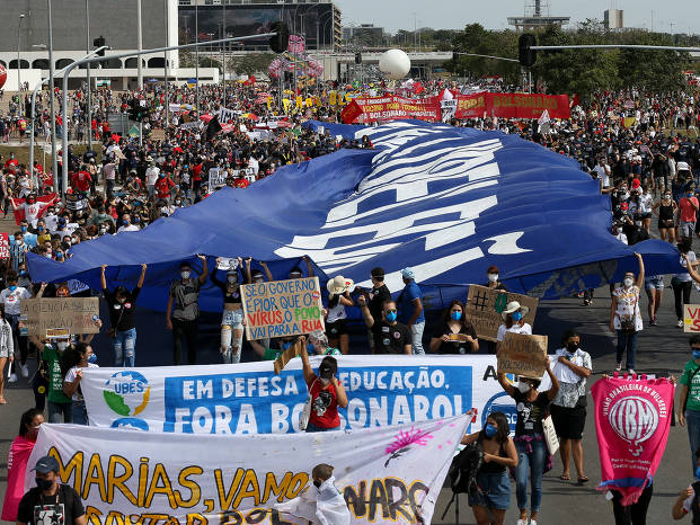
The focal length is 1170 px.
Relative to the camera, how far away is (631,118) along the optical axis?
2630 inches

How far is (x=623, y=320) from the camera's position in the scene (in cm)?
1540

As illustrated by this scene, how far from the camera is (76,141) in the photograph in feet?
229

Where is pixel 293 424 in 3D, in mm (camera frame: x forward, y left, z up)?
(12152, 586, -1682)

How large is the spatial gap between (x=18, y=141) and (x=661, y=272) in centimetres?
5719

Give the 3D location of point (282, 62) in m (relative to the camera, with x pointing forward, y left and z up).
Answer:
(78.58, 4.54, 13.45)

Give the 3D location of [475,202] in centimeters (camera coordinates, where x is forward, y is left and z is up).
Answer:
(2216, -238, 115)

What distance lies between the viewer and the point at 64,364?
12111mm

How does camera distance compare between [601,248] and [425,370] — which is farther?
[601,248]

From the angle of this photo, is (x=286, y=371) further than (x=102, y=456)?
Yes

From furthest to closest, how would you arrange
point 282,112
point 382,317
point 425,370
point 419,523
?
point 282,112 → point 382,317 → point 425,370 → point 419,523

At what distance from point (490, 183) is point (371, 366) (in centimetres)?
1242

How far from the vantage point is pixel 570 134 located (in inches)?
2058

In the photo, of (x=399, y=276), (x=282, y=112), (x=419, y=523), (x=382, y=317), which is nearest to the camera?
(x=419, y=523)

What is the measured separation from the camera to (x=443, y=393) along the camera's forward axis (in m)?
12.0

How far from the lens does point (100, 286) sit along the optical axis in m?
16.2

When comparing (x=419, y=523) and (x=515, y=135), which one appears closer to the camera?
(x=419, y=523)

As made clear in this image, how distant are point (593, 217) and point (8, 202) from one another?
24235 mm

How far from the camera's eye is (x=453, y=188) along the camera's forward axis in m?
24.4

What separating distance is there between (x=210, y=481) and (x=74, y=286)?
7.63 metres

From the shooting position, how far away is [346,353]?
1508cm

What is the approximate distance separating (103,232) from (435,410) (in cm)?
1157

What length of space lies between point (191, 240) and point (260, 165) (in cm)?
2029
